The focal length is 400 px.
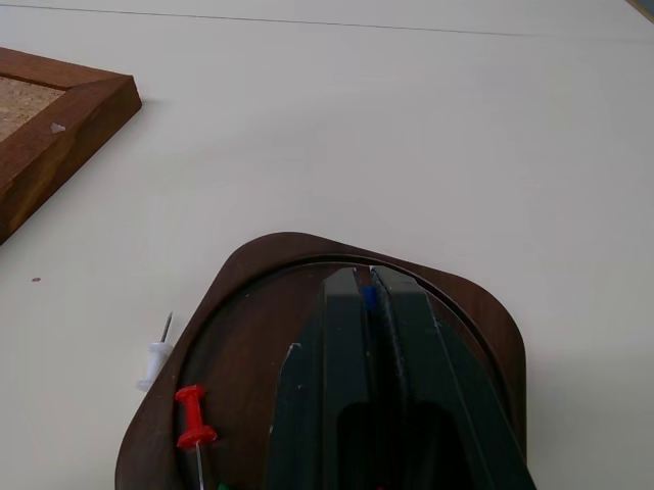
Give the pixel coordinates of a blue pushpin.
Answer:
[368, 294]

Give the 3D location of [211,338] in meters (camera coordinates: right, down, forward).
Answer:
(-0.034, 0.029, 0.124)

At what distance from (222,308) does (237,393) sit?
0.029 meters

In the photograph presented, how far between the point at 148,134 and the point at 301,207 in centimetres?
8.8

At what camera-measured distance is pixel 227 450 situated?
0.105m

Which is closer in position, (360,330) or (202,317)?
(360,330)

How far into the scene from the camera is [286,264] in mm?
142

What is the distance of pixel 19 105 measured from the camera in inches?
7.02

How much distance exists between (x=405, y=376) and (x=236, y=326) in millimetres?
77

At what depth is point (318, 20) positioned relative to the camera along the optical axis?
0.932 ft

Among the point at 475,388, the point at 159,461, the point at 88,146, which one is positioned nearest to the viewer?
the point at 475,388

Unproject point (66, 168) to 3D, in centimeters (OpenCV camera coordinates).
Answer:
(-10.5, -3.1, 16.6)

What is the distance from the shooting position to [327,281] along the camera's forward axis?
87mm

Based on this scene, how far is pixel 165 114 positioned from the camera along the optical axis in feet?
0.662

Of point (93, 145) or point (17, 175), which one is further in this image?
point (93, 145)

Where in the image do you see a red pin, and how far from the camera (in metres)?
[191, 413], 0.108 metres

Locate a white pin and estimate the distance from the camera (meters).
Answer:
[156, 357], 0.120 meters

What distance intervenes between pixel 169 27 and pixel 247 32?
0.051 m

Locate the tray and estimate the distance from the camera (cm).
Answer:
(257, 307), 13.1 cm

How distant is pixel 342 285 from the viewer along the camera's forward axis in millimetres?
83

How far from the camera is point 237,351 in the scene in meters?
0.121
